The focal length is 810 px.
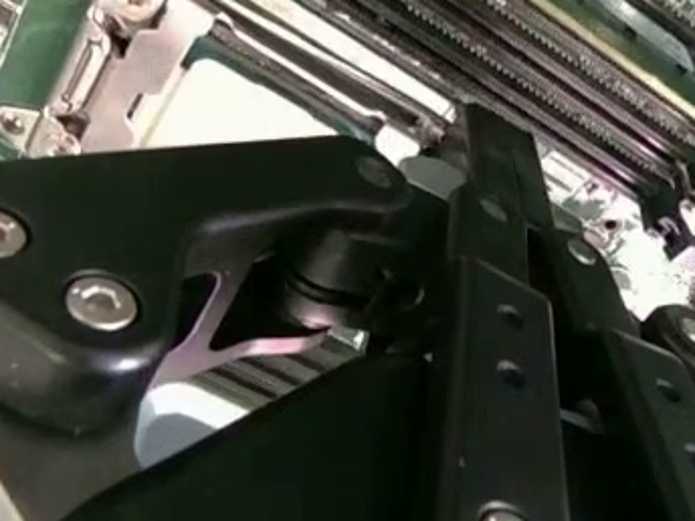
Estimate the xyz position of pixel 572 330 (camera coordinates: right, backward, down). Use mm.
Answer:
(29, -103, 9)

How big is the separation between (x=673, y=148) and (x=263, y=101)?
85 millimetres

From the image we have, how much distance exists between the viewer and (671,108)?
0.153 meters

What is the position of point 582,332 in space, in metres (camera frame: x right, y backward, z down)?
(0.030, -0.101, 0.009)

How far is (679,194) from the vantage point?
161mm

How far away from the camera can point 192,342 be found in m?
0.098

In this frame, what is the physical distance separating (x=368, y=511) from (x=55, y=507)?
0.025m

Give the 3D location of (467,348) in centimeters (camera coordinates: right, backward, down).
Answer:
(1.2, -8.2, 0.9)

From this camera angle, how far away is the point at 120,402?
75mm

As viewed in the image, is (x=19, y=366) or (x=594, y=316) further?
(x=594, y=316)

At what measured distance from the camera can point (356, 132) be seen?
16.9cm

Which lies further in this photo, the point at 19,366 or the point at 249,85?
the point at 249,85

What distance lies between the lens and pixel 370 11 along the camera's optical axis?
0.151 meters

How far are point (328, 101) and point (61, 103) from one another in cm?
5.8

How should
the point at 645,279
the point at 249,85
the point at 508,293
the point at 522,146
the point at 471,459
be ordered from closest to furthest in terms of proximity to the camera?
1. the point at 471,459
2. the point at 508,293
3. the point at 522,146
4. the point at 249,85
5. the point at 645,279

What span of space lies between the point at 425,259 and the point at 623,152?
0.261 ft

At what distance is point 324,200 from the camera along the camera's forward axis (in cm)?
10.2

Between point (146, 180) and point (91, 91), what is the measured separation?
0.092 metres

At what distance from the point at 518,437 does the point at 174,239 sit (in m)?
0.040

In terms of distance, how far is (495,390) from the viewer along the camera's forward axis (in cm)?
7.8

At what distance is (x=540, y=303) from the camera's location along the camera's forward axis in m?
0.096

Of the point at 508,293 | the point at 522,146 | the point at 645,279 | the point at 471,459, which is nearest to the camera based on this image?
the point at 471,459

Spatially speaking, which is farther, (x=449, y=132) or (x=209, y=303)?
(x=449, y=132)
